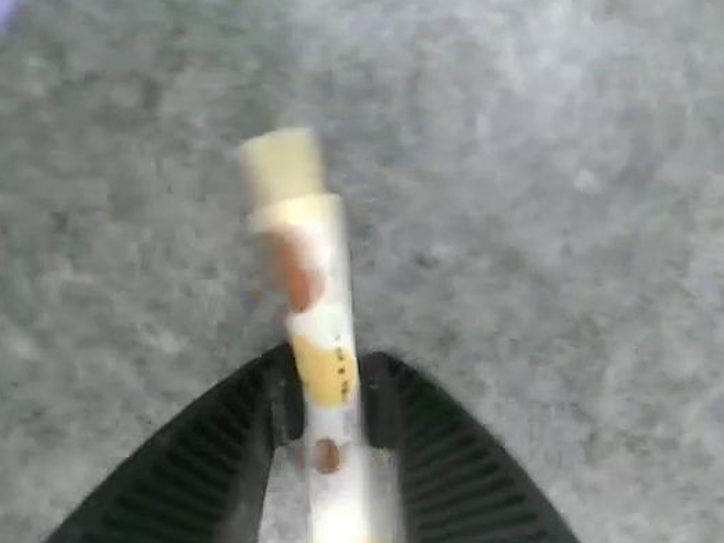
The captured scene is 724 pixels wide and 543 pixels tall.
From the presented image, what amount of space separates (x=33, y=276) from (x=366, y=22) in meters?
0.07

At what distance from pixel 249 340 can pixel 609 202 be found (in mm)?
70

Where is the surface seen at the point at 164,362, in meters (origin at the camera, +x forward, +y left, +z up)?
(0.119, 0.038, -0.017)

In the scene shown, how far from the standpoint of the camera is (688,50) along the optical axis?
0.345 ft

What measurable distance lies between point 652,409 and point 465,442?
4.7 centimetres

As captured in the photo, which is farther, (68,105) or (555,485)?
(555,485)

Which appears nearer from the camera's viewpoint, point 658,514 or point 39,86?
point 39,86

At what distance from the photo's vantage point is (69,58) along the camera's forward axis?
104 millimetres

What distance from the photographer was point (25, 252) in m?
0.11

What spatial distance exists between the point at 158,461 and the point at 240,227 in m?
0.04

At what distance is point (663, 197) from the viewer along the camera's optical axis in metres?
0.11

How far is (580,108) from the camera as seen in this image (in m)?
0.11

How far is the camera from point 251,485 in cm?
10.1

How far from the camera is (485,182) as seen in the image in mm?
111

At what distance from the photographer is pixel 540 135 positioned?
10.9 centimetres

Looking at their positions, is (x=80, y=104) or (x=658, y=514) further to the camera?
(x=658, y=514)

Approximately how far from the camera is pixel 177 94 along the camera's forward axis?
106 mm

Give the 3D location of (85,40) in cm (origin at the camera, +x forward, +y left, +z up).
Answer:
(10.3, 4.5, 3.8)

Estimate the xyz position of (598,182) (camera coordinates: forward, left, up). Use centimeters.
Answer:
(11.1, -4.2, 1.6)

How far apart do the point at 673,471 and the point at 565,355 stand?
0.04 meters

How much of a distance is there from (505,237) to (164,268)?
0.06 metres
